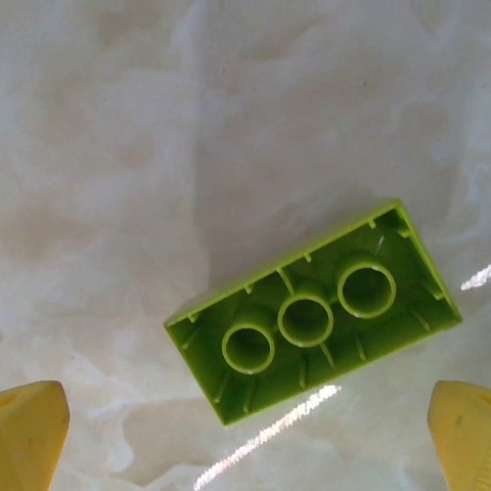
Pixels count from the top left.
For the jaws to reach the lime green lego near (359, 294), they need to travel 0.027 metres right, 0.019 metres up and 0.016 metres forward.
